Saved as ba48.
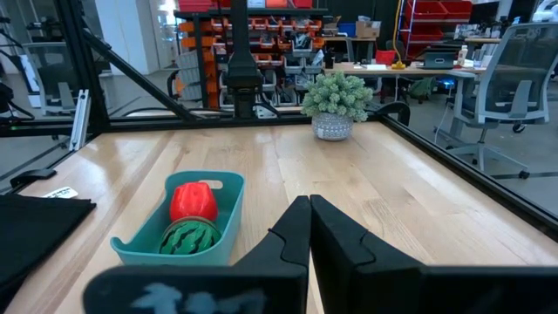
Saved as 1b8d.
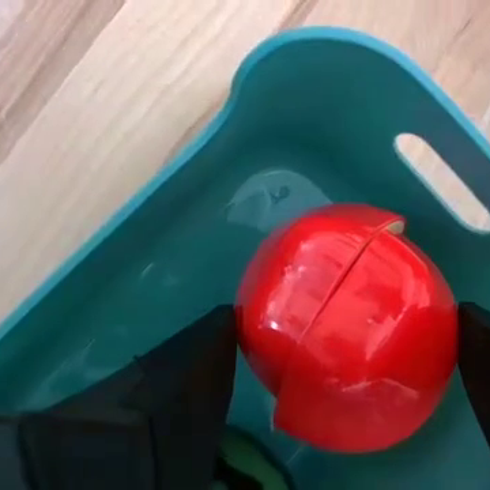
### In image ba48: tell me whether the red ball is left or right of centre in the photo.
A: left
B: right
A: left

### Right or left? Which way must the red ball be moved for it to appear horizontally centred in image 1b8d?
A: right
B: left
B: left

